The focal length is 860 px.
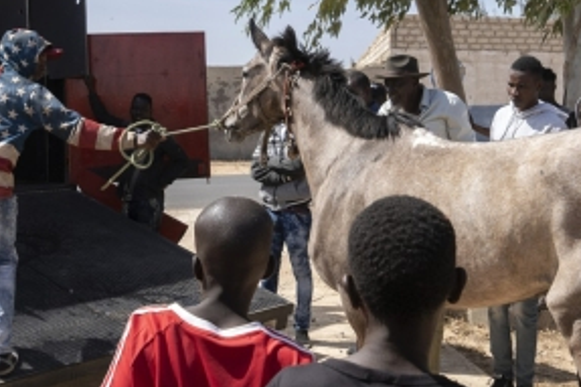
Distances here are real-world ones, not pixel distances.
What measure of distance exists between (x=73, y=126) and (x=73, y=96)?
9.25ft

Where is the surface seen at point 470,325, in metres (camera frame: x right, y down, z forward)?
(1.47, 1.06, 7.13)

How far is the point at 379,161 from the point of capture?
4.56 m

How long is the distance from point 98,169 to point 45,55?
2.58m

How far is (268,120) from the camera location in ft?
17.7

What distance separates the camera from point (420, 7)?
356 inches

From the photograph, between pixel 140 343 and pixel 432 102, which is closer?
pixel 140 343

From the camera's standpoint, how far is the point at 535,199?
12.9 ft

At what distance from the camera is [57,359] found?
4788 millimetres

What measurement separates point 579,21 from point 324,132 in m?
5.27

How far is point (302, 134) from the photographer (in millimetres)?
5029

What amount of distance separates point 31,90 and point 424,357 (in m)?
3.54

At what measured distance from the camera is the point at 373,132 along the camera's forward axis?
4.68 m

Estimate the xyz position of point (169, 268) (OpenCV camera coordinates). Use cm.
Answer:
(-85, 52, 604)

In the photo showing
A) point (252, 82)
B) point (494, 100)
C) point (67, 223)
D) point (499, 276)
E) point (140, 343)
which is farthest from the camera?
point (494, 100)

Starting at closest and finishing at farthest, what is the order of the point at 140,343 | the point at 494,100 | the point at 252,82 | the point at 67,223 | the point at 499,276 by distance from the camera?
the point at 140,343 → the point at 499,276 → the point at 252,82 → the point at 67,223 → the point at 494,100

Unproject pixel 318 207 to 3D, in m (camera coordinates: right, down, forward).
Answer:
(0.16, 0.07, 4.75)

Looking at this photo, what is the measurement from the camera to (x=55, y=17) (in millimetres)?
7056

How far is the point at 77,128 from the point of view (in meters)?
4.58

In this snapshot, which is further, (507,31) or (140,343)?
(507,31)

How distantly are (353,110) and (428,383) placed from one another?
339 cm

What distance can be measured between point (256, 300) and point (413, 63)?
1930 millimetres

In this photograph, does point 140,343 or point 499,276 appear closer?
point 140,343
